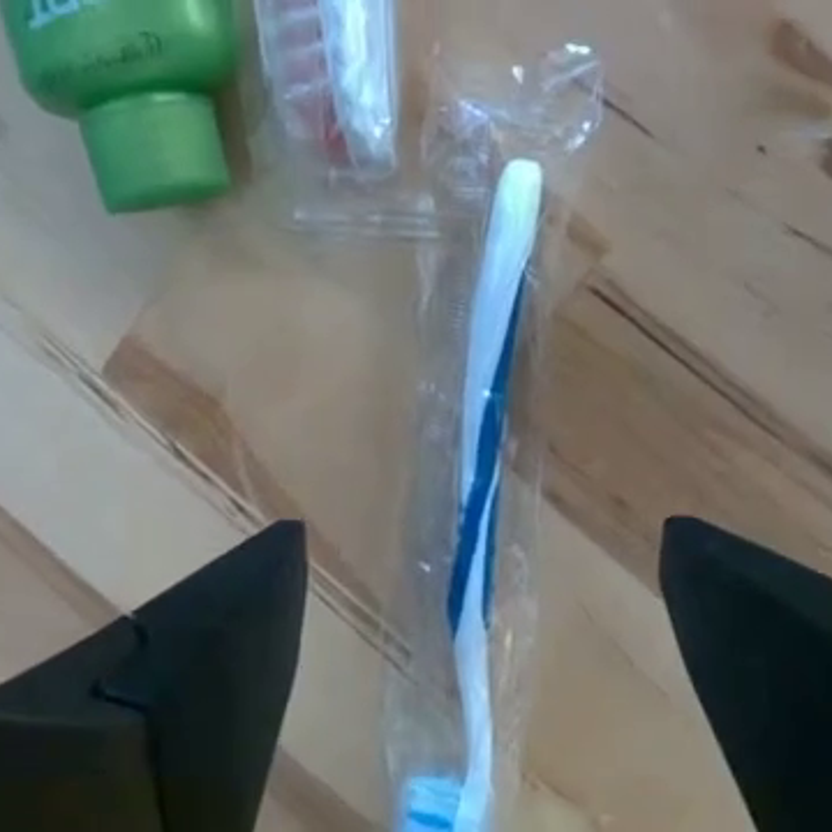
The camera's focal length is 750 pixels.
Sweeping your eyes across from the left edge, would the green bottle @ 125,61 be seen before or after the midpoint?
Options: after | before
before

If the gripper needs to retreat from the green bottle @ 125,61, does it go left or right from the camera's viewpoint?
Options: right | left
right

